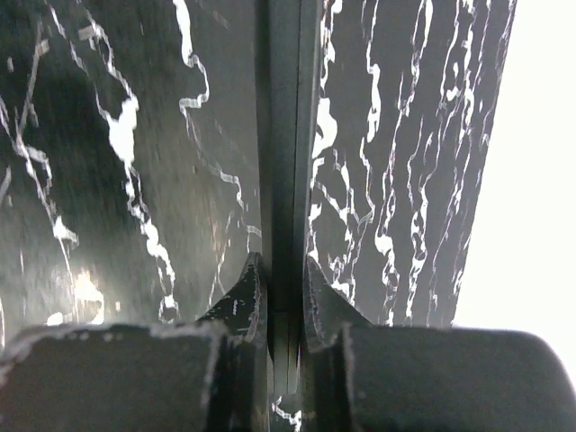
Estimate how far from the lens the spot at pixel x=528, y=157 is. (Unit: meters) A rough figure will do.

0.42 m

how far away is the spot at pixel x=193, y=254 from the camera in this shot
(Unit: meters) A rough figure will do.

0.21 m

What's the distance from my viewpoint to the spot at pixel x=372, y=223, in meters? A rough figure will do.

0.31 m

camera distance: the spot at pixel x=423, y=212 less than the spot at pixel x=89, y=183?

nope

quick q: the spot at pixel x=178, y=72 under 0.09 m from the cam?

nope

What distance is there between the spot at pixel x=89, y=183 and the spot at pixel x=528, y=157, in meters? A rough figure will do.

0.47 m

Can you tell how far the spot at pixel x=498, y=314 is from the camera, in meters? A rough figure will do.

0.51 m

